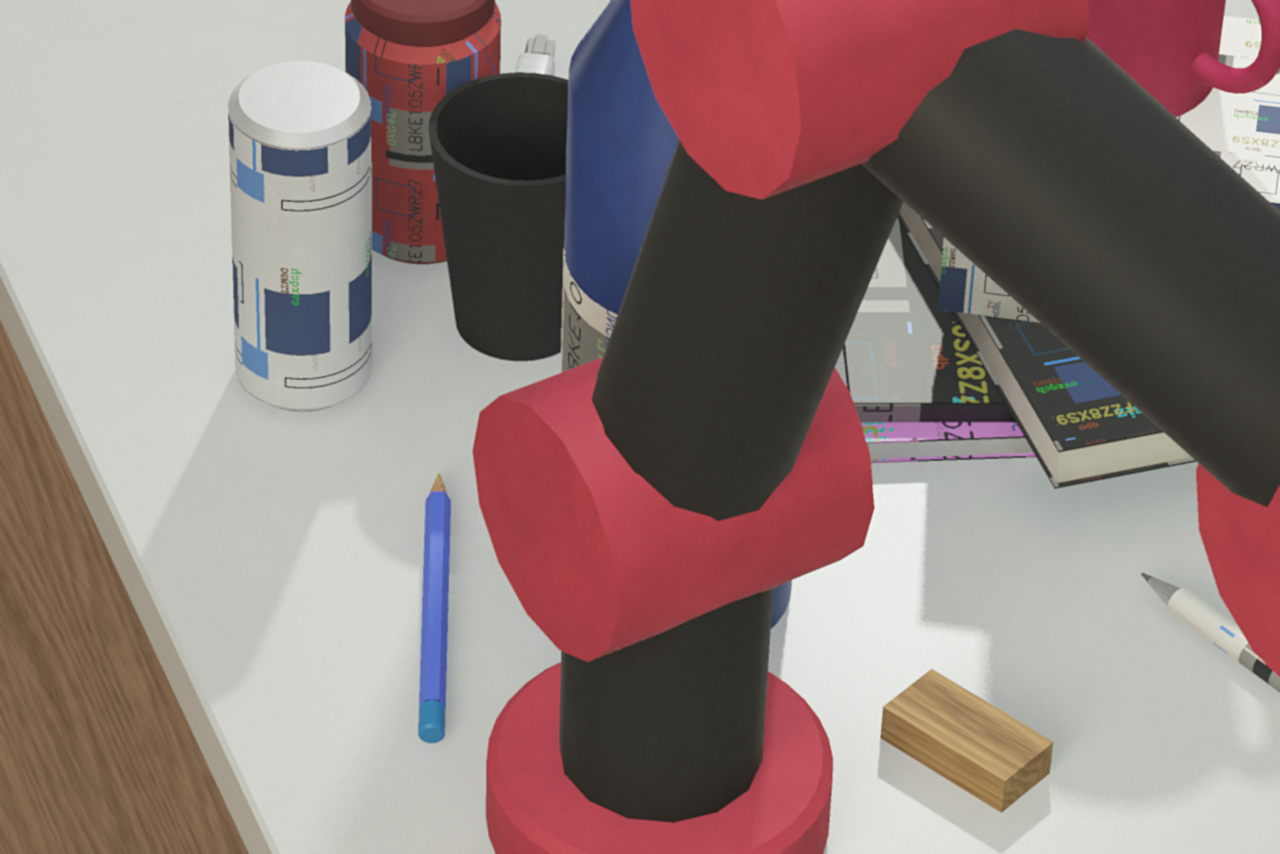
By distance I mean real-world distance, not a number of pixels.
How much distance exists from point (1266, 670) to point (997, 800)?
12.2cm

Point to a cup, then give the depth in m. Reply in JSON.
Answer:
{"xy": [504, 210], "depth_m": 1.940}

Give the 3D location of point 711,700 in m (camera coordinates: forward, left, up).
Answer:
(1.724, -0.024, -0.092)

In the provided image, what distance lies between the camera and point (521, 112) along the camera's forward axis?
1.992m

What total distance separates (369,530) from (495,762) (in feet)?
0.558

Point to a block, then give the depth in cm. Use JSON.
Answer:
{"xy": [966, 740], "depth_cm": 182.0}

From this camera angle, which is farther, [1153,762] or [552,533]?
[1153,762]

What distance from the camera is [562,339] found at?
71.79 inches

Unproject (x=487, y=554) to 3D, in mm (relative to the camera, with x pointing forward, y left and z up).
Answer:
(1912, 57, -48)

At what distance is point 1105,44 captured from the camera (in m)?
1.918

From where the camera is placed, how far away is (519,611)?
6.195ft

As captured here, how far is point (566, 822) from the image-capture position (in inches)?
69.07

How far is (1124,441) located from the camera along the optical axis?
1918mm

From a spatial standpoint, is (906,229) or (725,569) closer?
(725,569)

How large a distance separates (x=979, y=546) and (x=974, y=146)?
47.8 cm

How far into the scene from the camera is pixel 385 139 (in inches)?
78.76

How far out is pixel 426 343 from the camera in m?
2.006

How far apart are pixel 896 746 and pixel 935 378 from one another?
18.7cm

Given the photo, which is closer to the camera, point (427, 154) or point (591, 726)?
point (591, 726)
